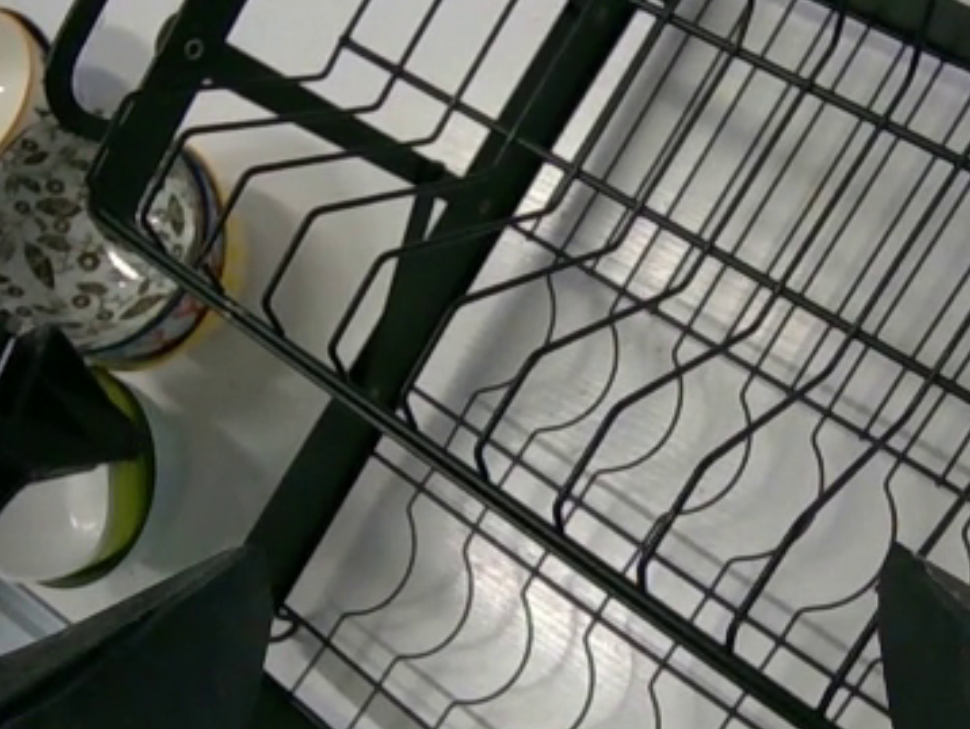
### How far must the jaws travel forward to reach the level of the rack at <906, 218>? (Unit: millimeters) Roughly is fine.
Approximately 276 mm.

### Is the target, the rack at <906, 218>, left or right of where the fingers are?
Right.

